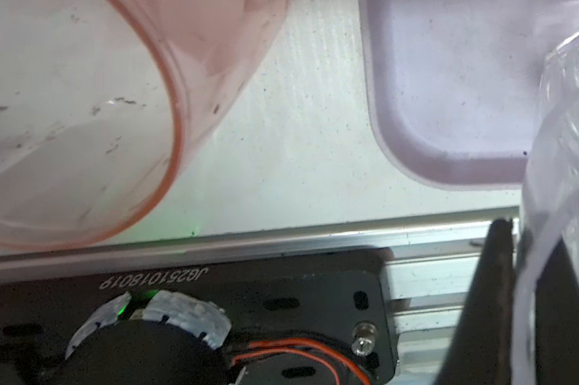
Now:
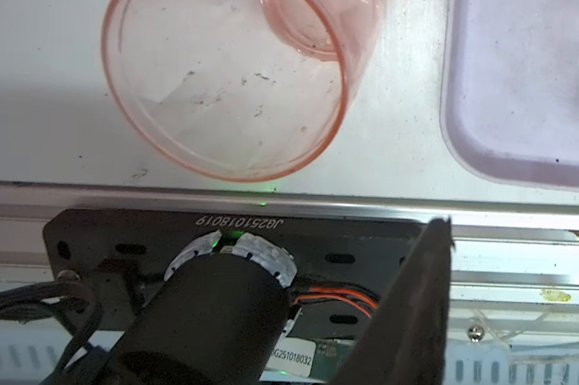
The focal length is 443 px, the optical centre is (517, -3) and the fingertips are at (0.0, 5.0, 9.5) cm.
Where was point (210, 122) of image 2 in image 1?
[29, 171]
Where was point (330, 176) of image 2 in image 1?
[257, 208]
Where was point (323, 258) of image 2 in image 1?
[261, 307]
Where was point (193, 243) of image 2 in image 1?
[95, 313]
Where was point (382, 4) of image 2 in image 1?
out of view
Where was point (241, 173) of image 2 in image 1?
[67, 235]
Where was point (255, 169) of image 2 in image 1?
[87, 226]
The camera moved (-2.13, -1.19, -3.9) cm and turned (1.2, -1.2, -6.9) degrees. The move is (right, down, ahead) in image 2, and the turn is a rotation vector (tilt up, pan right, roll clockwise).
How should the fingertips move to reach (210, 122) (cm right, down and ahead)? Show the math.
In image 1: (29, 171)
Lens distortion: small
Corrected for the turn = (29, 171) rotated by (-1.2, 1.2, 6.9) degrees = (28, 119)
Shift in x = 28 - 210 = -182 px
Pixels from centre = 28 - 517 = -489 px
Depth = (focal length × move right - pixels from centre × move ahead) / shift = (443 × (-2.13) - (-489) × (-3.9)) / (-182) = (-943.59 - 1907.1) / (-182) = -2850.69 / (-182) = 15.7 cm
Right of the camera ≈ -10.9 cm
Down from the camera ≈ 4.2 cm
Offset = (right, down, depth) - fingertips = (-10.9, 4.2, 15.7) - (0.0, 5.0, 9.5) = (-10.9, -0.8, 6.2) cm
Would the fingertips close on that exact spot? no
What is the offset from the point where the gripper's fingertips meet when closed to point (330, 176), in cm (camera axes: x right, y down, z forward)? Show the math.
In image 1: (257, 208)
Lens distortion: small
Corrected for the turn = (257, 208) rotated by (-1.2, 1.2, 6.9) degrees = (243, 184)
Shift in x = 243 - 330 = -87 px
Pixels from centre = 243 - 517 = -274 px
Depth = (focal length × move right - pixels from centre × move ahead) / shift = (443 × (-2.13) - (-274) × (-3.9)) / (-87) = (-943.59 - 1068.6) / (-87) = -2012.19 / (-87) = 23.1 cm
Right of the camera ≈ -9.8 cm
Down from the camera ≈ 8.7 cm
Offset = (right, down, depth) - fingertips = (-9.8, 8.7, 23.1) - (0.0, 5.0, 9.5) = (-9.8, 3.7, 13.6) cm
Would the fingertips close on that exact spot? no
